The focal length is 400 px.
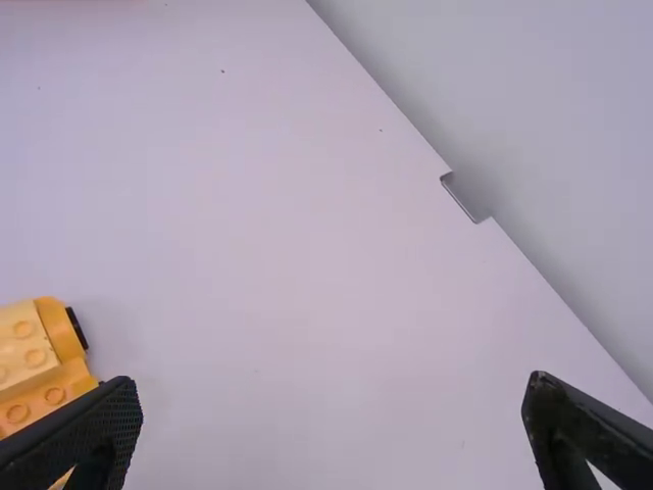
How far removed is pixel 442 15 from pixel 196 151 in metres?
0.297

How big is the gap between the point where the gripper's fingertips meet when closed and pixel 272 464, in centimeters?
17.7

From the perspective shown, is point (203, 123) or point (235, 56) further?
point (235, 56)

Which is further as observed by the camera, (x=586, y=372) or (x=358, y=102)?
(x=358, y=102)

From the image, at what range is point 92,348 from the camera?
236 mm

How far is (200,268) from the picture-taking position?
285mm

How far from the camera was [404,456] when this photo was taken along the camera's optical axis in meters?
0.271

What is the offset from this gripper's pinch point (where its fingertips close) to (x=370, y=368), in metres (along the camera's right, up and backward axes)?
(0.031, -0.052, -0.200)

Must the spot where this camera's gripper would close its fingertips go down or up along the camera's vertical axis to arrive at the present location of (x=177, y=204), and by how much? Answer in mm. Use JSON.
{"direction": "up", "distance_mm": 69}

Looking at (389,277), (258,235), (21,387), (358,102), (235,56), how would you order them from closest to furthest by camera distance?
(21,387) < (258,235) < (389,277) < (235,56) < (358,102)

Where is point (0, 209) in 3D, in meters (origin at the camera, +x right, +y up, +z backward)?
(-0.212, 0.026, -0.257)

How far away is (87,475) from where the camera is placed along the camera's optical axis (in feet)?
0.265

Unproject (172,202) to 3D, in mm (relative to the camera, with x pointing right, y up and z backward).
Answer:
(-118, 36, -303)

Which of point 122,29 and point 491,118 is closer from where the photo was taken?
point 122,29

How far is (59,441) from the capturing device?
6.8 cm

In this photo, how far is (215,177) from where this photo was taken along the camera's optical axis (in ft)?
1.082

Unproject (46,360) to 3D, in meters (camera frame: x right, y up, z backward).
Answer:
(-0.138, -0.054, -0.194)

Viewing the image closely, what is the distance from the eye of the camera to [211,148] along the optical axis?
0.343 metres

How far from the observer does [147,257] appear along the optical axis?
10.85 inches

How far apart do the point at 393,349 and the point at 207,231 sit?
0.552 feet

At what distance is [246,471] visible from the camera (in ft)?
0.767

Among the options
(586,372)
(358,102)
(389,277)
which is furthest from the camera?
(358,102)

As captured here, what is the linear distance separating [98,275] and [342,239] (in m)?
0.185

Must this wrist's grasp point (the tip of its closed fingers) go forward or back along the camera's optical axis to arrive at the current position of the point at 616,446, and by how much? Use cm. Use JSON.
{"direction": "back", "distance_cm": 3.0}

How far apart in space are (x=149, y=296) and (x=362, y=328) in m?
0.154

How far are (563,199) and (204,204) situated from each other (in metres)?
0.342

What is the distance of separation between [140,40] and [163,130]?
11.5cm
